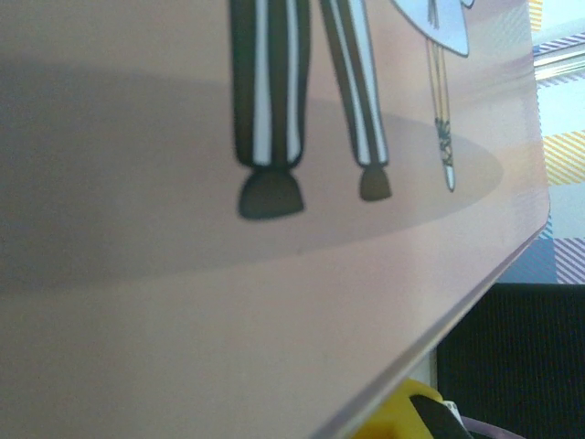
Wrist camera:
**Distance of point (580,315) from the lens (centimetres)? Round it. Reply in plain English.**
As far as I can tell, point (580,315) is 40 cm from the camera.

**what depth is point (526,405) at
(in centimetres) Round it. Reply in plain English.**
The camera sees point (526,405) at a depth of 41 cm.

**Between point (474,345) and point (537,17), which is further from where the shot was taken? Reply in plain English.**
Of point (537,17) and point (474,345), the more distant from the viewpoint is point (537,17).

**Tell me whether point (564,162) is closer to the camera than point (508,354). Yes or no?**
no

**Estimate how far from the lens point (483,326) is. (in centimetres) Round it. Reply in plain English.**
As far as I can tell, point (483,326) is 45 cm from the camera.

